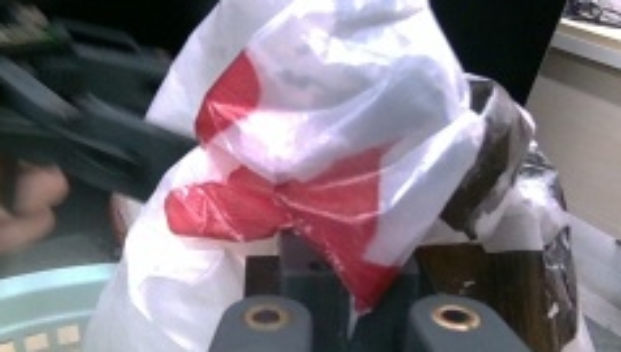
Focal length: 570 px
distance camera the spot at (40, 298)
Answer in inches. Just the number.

8.3

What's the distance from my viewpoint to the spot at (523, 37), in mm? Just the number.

1304

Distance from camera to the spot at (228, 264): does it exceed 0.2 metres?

Nope

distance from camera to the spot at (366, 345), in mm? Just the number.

85

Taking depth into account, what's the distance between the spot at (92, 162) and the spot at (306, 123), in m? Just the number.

0.085

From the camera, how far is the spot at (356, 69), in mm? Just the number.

96

